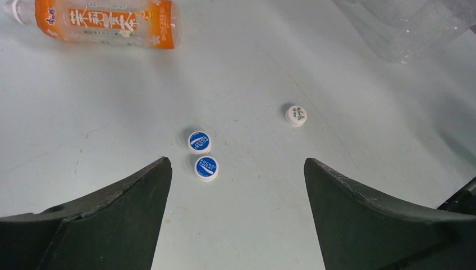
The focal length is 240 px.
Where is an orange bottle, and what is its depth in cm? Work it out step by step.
Location: (136, 22)
Edge pixels: (24, 24), (178, 24)
Span in the image = 178 - 24 = 154 px
True span ≈ 20.5 cm
Distance from the camera = focal length * true span / span in the image = 240 * 20.5 / 154 = 31.9 cm
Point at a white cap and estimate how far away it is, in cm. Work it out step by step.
Location: (296, 115)
Edge pixels: (288, 108), (303, 123)
Span in the image = sqrt((303 - 288)^2 + (123 - 108)^2) = 21 px
True span ≈ 3.0 cm
Distance from the camera = focal length * true span / span in the image = 240 * 3.0 / 21 = 34.3 cm
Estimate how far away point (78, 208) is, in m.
0.076
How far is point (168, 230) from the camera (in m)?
0.274
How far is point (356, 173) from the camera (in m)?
0.337
